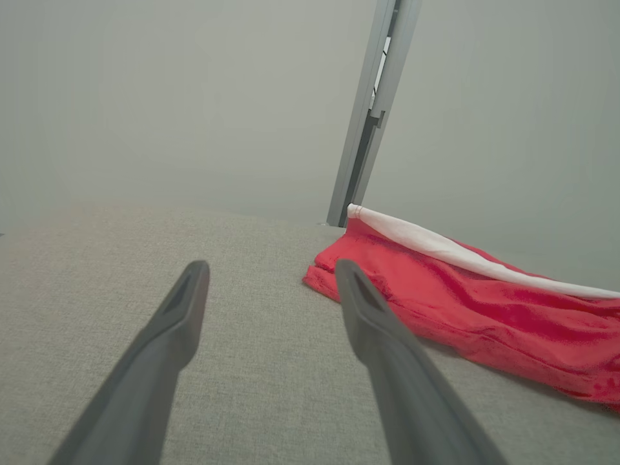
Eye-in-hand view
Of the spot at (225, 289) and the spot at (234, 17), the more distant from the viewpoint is the spot at (234, 17).
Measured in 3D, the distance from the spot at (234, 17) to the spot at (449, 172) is 545 mm.
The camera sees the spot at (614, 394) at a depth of 231 mm.
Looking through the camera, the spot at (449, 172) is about 746 mm away.
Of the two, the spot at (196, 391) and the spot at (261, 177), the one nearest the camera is the spot at (196, 391).
